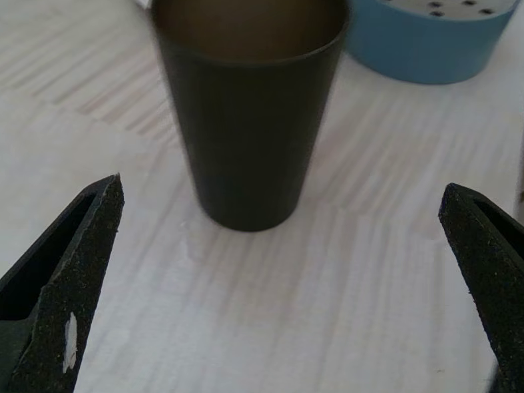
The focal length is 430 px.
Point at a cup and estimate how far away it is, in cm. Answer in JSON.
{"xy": [247, 95], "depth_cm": 16.5}
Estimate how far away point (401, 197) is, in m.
0.266
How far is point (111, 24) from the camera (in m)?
0.395
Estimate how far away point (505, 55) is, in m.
0.354
